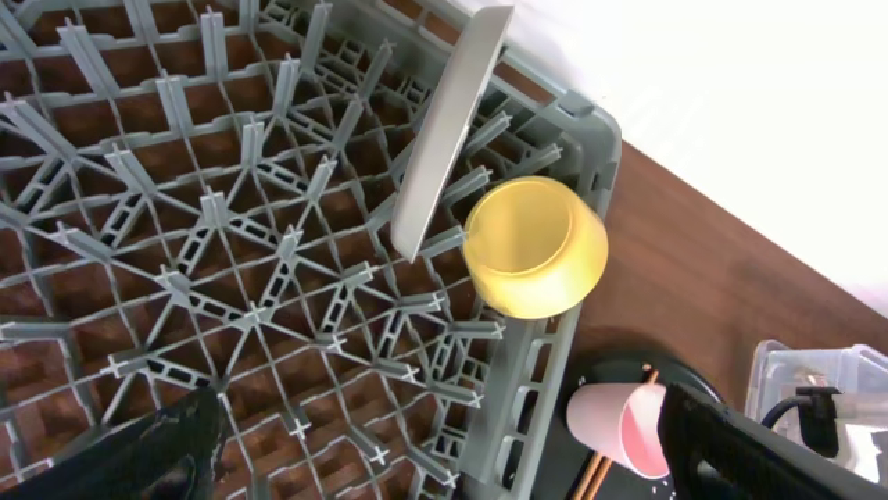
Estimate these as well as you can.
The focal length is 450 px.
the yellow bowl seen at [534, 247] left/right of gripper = right
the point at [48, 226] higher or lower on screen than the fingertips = higher
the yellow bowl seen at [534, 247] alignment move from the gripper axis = right 67 mm, then down 74 mm
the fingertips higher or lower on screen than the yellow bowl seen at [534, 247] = lower
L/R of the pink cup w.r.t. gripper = right
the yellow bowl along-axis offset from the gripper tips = 233 mm
